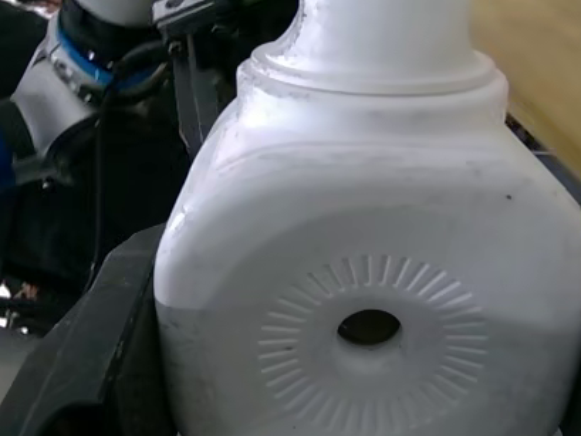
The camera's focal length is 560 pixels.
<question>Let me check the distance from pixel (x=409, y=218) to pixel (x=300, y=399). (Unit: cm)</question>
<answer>Around 3.1 centimetres, point to point.</answer>
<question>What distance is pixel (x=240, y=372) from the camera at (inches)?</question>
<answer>Somewhere near 2.9 inches.</answer>
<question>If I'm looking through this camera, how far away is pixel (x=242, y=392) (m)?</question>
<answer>Approximately 0.076 metres.</answer>
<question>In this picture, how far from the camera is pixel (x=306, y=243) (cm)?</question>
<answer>About 6.5 centimetres from the camera.</answer>
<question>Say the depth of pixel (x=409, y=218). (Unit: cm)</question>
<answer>6.3 centimetres, roughly.</answer>
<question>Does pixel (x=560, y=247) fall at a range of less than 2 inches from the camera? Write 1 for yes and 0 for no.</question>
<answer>0</answer>
